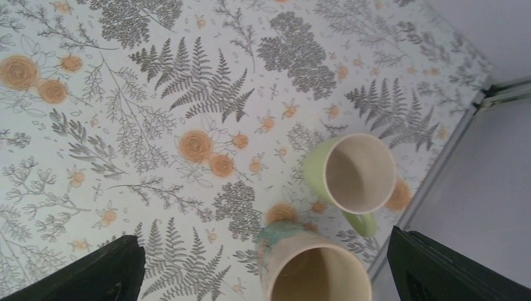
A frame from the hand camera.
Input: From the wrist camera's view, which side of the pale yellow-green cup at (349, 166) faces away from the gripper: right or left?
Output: right
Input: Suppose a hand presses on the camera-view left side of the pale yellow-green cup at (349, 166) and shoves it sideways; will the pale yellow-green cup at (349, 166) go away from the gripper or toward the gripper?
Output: away from the gripper
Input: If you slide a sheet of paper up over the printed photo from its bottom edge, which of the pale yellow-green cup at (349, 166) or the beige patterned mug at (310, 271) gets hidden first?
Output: the beige patterned mug
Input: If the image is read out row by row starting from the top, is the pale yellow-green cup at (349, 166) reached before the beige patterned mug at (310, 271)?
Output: yes
